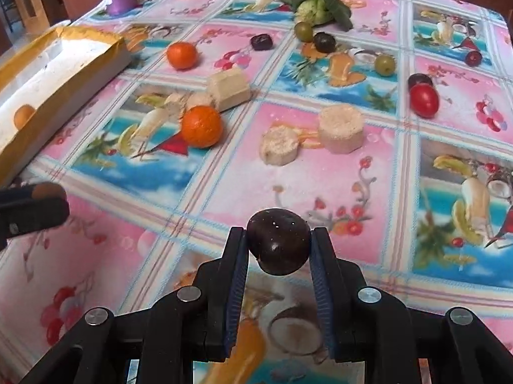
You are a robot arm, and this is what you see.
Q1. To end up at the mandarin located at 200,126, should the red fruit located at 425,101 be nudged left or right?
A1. left

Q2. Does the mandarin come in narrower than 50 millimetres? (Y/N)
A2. Y

